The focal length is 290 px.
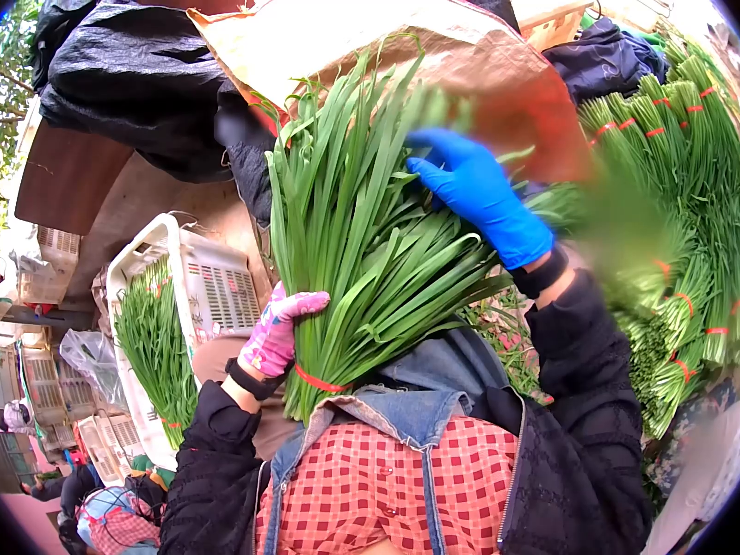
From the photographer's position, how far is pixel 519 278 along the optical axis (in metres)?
0.24

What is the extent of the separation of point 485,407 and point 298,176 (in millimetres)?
327

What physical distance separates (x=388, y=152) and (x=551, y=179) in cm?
48.3

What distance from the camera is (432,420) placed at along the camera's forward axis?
0.784 ft

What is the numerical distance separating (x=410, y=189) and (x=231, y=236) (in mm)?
815

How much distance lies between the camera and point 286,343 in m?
0.30

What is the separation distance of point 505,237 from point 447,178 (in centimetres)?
7.4

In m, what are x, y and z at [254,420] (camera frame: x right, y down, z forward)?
(-0.142, 0.179, 0.300)

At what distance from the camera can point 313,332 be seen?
0.996 ft

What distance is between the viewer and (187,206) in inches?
37.46

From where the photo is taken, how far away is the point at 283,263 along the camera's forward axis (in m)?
0.30

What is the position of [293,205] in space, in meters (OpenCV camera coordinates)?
(-0.071, -0.066, 0.252)

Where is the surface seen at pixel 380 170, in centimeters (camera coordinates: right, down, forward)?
(1.0, -10.0, 25.4)

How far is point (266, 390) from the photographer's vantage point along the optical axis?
310 mm

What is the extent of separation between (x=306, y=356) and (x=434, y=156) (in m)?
0.26

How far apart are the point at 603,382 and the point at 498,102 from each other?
422mm

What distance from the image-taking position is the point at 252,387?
0.985 feet

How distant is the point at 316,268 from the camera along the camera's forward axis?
290 mm
